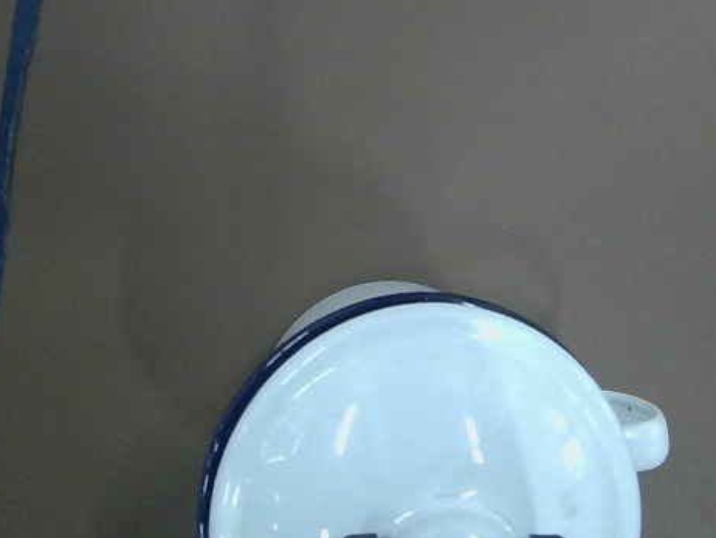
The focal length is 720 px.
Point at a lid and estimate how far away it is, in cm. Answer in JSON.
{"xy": [434, 433], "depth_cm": 18.0}
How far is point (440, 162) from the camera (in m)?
0.285
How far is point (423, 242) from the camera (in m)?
0.284
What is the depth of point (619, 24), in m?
0.290
